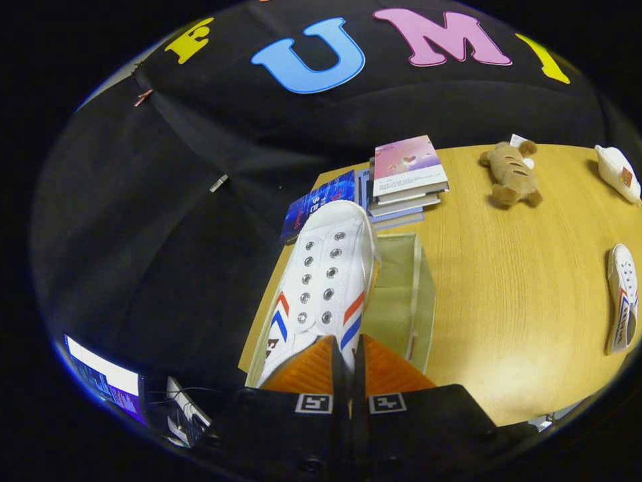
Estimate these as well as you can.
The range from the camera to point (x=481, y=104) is 411 mm.
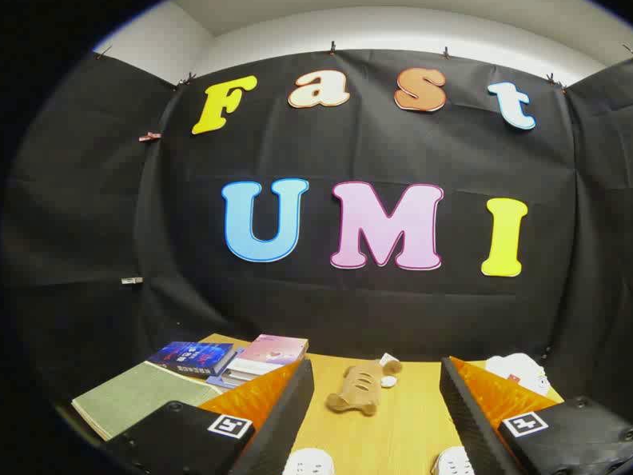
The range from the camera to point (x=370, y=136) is 853 mm.
